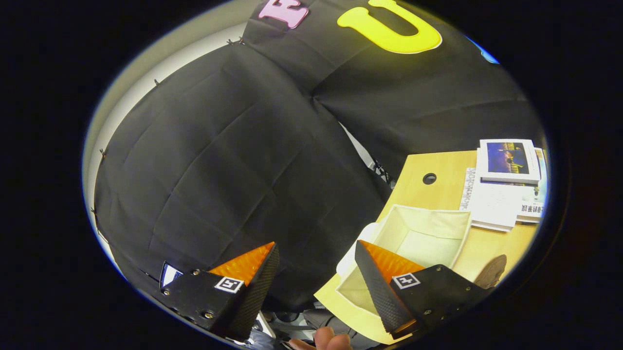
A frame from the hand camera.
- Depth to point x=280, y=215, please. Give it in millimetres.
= 754
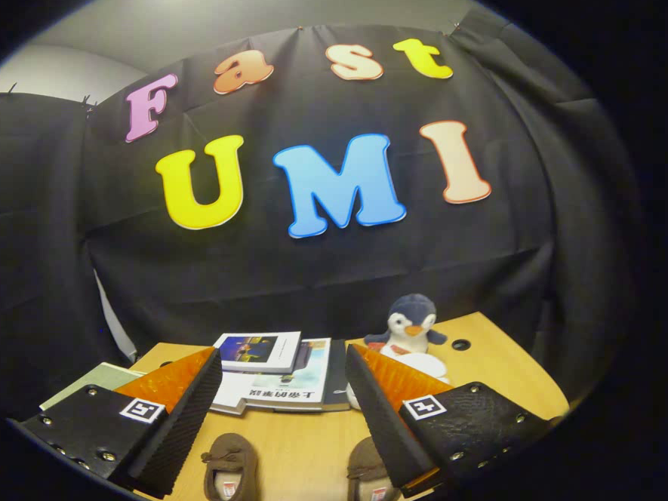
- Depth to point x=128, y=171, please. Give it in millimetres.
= 661
